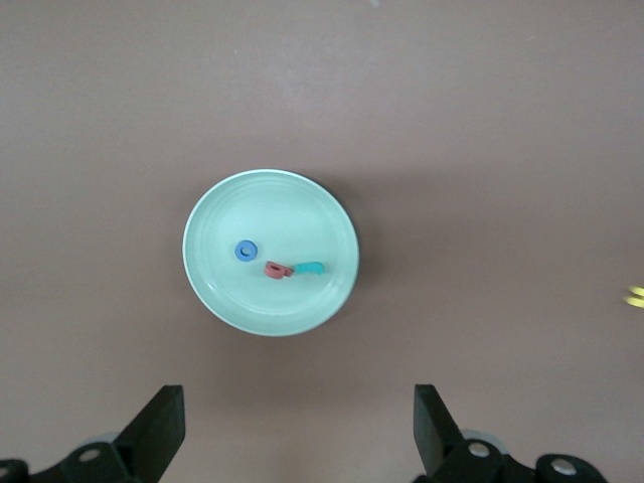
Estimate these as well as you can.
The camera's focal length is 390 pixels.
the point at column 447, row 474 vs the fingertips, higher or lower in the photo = Lower.
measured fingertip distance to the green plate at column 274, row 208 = 0.304 m.
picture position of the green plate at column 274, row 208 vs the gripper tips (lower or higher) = Higher.
